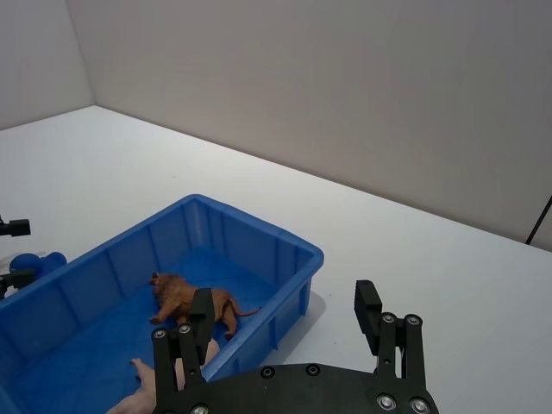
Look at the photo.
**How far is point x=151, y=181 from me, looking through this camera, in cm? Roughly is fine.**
Roughly 56 cm.

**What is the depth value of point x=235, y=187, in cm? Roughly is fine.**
Roughly 55 cm.

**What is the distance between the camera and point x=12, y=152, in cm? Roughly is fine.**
Roughly 65 cm.

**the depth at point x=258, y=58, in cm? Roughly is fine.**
Roughly 55 cm.

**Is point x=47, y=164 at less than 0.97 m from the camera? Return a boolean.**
True

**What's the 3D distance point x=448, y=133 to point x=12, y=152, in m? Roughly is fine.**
Roughly 0.76 m.

